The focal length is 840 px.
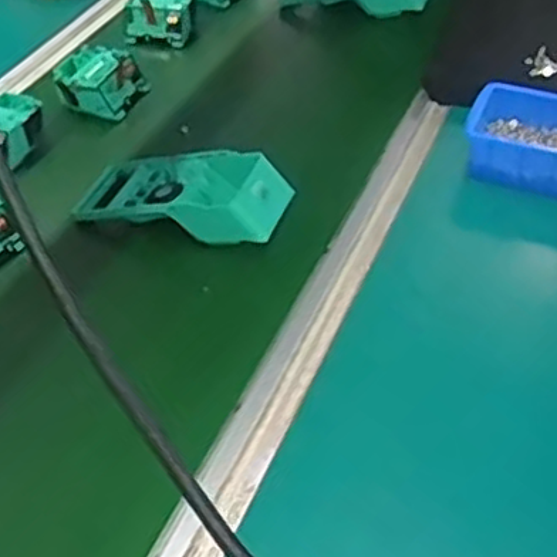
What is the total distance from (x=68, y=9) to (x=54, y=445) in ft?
2.302

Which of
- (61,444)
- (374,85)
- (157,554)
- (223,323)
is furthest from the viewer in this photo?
(374,85)

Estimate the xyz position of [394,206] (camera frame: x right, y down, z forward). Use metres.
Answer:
(0.109, -0.068, 0.784)

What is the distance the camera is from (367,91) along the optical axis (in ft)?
3.293

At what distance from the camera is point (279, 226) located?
724 mm

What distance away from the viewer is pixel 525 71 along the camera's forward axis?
88.7 cm

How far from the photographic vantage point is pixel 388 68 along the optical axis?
1008 mm

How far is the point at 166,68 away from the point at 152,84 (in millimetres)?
52

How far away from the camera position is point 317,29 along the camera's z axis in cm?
103.7

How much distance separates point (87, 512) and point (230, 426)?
0.113 meters

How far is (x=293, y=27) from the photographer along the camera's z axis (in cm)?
103.6

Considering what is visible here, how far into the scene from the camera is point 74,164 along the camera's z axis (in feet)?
2.707

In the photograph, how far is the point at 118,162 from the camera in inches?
32.14

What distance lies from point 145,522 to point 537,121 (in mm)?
529

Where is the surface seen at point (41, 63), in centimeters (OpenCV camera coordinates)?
(-26.6, -24.4, 98.0)

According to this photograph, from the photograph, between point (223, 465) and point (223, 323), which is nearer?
point (223, 465)

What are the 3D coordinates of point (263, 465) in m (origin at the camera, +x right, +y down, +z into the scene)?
(-0.010, 0.128, 0.583)

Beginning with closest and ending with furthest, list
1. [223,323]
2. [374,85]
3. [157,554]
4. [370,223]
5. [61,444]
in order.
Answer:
1. [157,554]
2. [61,444]
3. [223,323]
4. [370,223]
5. [374,85]

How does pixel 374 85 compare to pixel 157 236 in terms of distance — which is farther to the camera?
pixel 374 85

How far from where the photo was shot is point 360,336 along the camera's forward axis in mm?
670

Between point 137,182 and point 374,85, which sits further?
point 374,85

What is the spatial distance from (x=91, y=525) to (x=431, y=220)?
38.7 centimetres

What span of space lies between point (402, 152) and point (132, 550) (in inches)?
18.08
